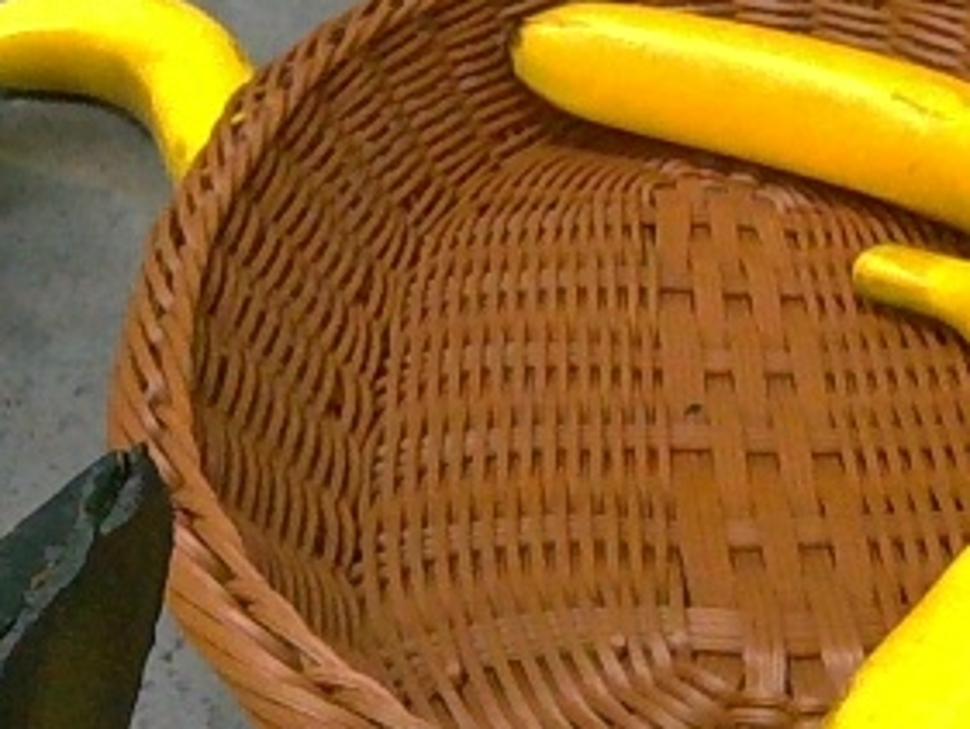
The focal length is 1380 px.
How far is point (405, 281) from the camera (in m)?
0.366
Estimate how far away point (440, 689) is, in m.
0.259
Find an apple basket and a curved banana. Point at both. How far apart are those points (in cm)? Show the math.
Apple basket: pixel (564, 478), depth ≈ 30.7 cm
Curved banana: pixel (888, 129), depth ≈ 37.3 cm
Gap in the image plane ≈ 11.8 cm
Depth gap = 37.3 - 30.7 = 6.6 cm
Distance = √(gap in the image plane² + depth gap²) = √(11.8² + 6.6²) = 13.5 cm
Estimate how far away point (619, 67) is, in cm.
40.5
